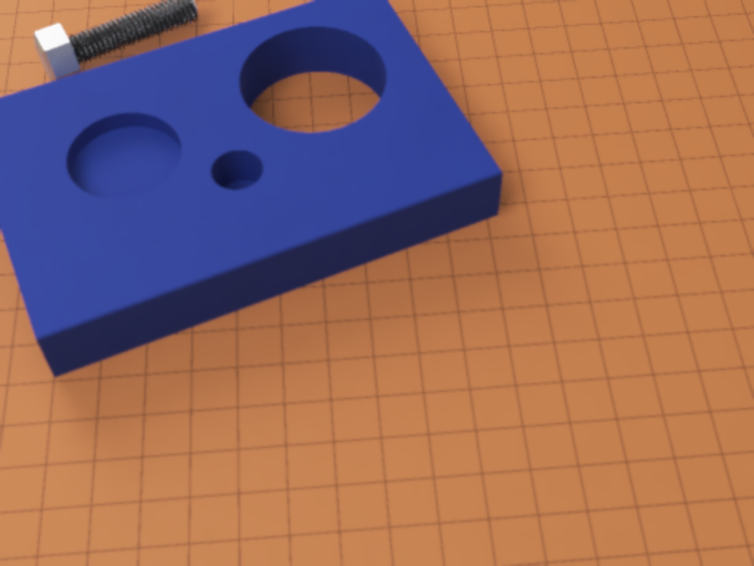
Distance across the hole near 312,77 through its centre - 4.2 centimetres
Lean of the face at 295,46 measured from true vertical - 0°
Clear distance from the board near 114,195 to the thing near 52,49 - 1.2 centimetres
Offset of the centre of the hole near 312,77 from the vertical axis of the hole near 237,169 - 3.9 centimetres
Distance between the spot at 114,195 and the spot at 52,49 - 6.0 centimetres
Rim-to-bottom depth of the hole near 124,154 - 0.6 centimetres
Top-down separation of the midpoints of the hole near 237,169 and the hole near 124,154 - 3.2 centimetres
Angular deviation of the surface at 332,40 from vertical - 0°
